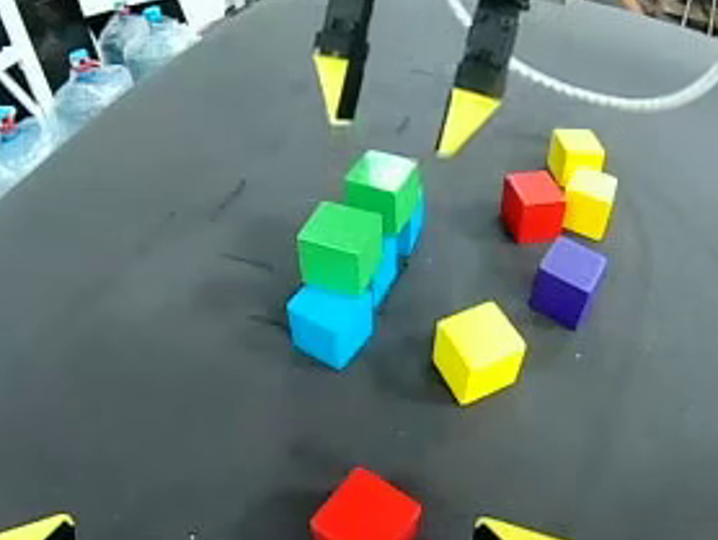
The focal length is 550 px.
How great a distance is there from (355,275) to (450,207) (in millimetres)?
127

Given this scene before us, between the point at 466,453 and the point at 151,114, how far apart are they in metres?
0.411

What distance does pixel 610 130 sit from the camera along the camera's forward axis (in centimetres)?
41.8

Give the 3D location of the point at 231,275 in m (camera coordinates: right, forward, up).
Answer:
(-0.074, 0.312, -0.003)

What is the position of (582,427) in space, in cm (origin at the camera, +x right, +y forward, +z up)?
(10.7, 23.4, -7.0)

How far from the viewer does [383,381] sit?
0.257 m

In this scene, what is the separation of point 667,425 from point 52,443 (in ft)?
1.017

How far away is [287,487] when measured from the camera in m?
0.220

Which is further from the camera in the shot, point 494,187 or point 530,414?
point 494,187

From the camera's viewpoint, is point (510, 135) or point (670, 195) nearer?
point (670, 195)

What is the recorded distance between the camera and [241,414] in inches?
9.70

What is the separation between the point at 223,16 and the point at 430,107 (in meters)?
2.958

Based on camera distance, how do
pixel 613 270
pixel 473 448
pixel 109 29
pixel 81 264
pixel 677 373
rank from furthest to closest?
pixel 109 29 > pixel 81 264 > pixel 613 270 > pixel 677 373 > pixel 473 448

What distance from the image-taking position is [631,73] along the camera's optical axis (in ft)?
1.662

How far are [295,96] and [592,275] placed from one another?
0.314 metres

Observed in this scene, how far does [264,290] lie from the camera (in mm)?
302

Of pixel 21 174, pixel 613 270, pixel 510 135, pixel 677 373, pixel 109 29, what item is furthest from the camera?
pixel 109 29

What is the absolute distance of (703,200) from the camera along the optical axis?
0.355 meters

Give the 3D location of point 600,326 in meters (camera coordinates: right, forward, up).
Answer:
(0.133, 0.275, -0.028)

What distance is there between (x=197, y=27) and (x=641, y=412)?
10.231 feet

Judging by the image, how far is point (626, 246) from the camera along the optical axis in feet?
1.047

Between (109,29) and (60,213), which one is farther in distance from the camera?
(109,29)

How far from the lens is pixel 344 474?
22.3 centimetres
